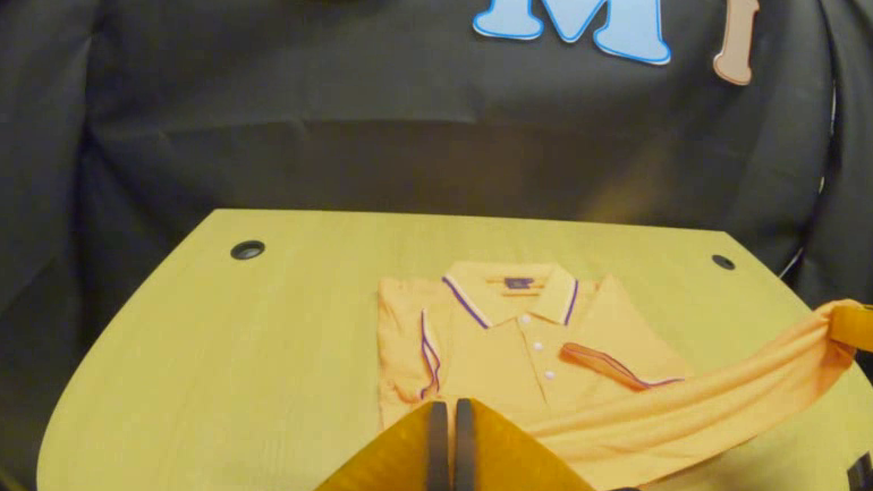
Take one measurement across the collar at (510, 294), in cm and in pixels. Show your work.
Actual size ~ 16.1 cm
Edges: (454, 294), (576, 296)
Apparent size = sqrt((576 - 454)**2 + (296 - 294)**2) = 122 px
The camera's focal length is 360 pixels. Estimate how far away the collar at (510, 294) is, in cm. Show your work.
Depth = focal length * actual size / apparent size = 360 * 16.1 / 122 = 47.5 cm
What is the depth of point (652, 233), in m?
0.686
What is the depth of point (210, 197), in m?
0.656
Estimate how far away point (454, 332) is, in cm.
39.7
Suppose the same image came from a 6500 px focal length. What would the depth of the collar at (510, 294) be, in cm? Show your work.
Depth = focal length * actual size / apparent size = 6500 * 16.1 / 122 = 857.8 cm
